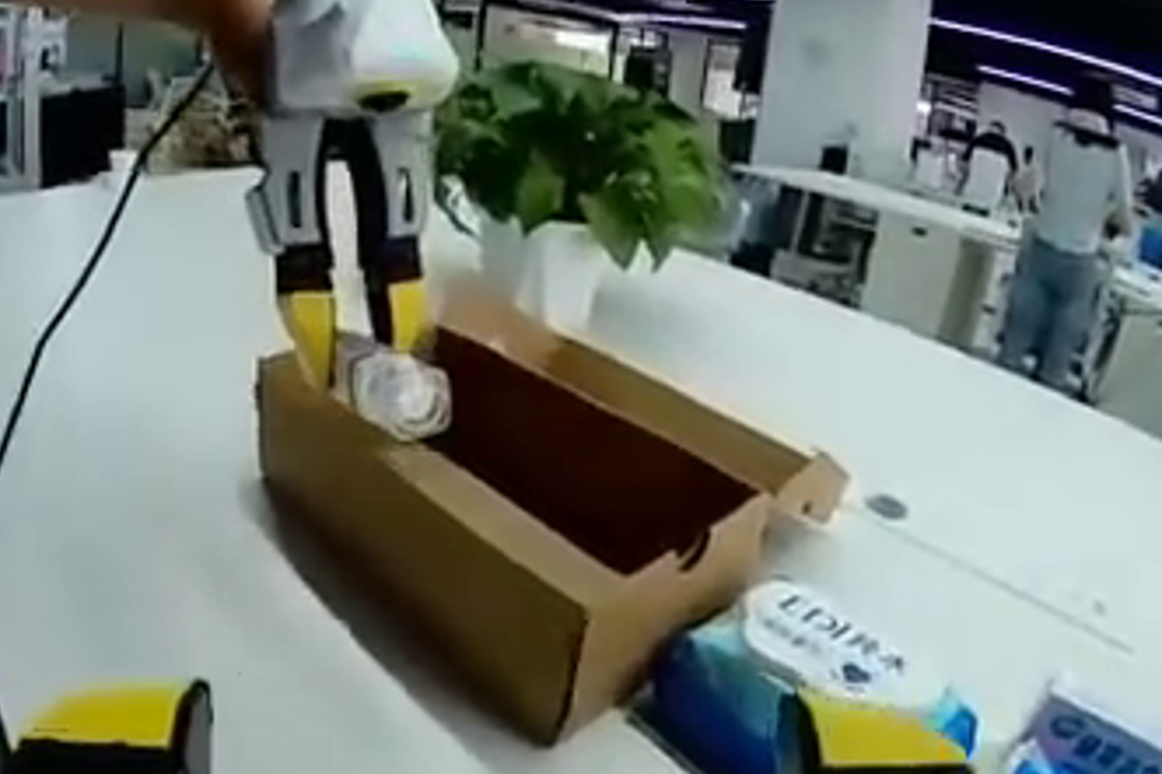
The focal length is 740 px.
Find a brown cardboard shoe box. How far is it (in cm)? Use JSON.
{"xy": [589, 509], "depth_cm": 46.6}
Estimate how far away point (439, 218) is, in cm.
135.5
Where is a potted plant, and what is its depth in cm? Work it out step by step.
Position in the image: (589, 176)
Opposite edges: (494, 68), (637, 258)
Apparent span = √((637 − 494)² + (258 − 68)²) = 238 px
Physical span ≈ 25.3 cm
Depth = focal length × physical span / apparent span = 740 × 25.3 / 238 = 78.7 cm
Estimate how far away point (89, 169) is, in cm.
240.1
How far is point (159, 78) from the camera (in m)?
6.036
